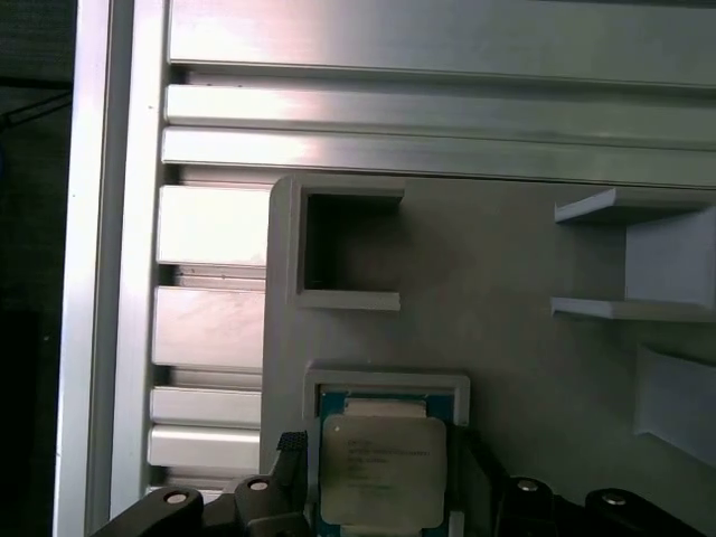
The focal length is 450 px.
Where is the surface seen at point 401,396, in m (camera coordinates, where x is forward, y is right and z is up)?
(0.157, 0.016, -0.044)

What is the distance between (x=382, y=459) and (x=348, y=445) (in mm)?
12

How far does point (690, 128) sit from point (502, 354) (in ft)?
0.382

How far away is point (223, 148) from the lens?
175mm

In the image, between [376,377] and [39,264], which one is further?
[39,264]

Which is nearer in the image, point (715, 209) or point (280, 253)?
point (715, 209)

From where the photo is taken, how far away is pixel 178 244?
0.574 ft

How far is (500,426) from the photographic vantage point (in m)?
0.166

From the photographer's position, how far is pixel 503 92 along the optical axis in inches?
6.88

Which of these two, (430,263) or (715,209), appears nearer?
(715,209)

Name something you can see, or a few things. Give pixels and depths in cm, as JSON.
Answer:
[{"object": "cpu", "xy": [384, 470], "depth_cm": 15.1}]

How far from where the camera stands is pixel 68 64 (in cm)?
104.7

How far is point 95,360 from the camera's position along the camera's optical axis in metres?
0.175

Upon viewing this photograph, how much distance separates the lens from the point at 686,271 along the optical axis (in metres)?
0.135

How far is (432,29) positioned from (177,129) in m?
0.108

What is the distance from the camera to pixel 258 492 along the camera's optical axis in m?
0.104

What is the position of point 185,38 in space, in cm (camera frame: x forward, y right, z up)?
(17.5, -6.8, 9.3)

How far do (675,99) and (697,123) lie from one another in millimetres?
13
